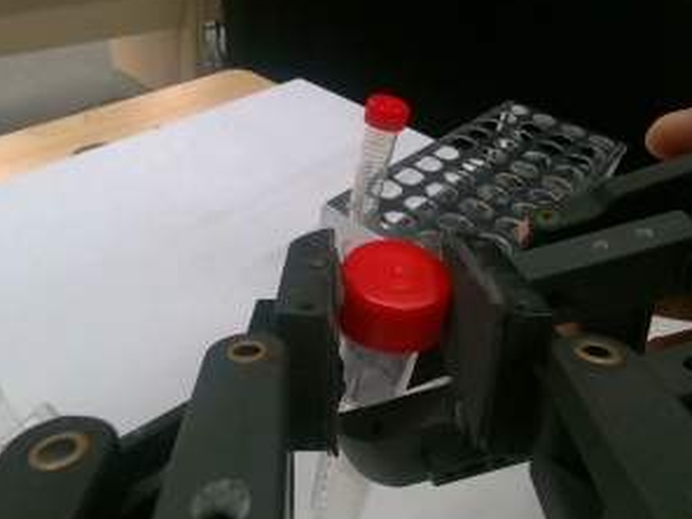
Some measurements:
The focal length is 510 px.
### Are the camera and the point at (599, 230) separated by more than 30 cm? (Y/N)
N

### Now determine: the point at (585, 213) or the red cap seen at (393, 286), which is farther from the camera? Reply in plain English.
The point at (585, 213) is the more distant one.

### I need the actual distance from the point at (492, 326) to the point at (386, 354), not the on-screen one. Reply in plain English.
About 2.7 cm apart.

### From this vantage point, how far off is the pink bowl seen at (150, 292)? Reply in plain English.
This image doesn't seem to have a pink bowl in it.

